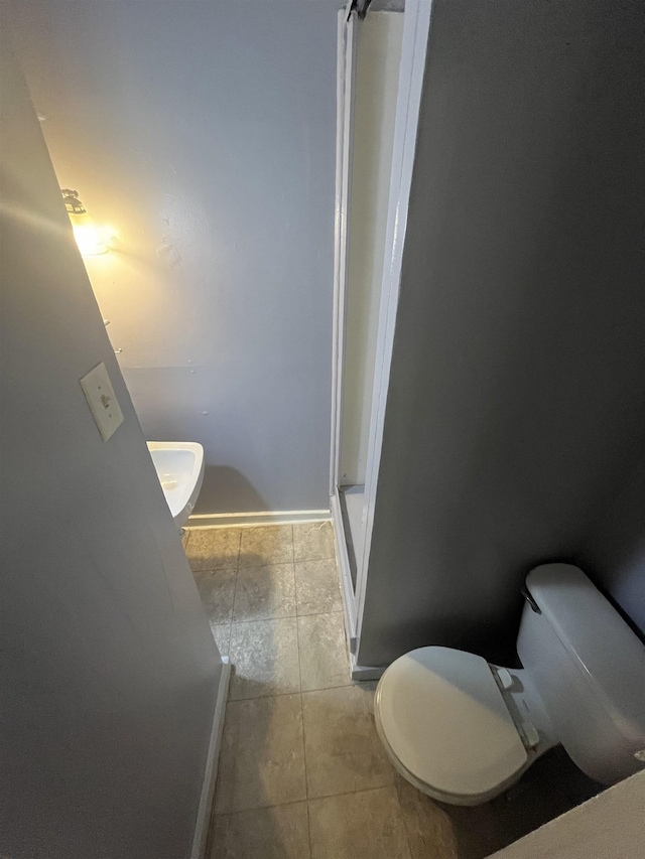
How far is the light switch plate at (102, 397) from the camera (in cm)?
58.9
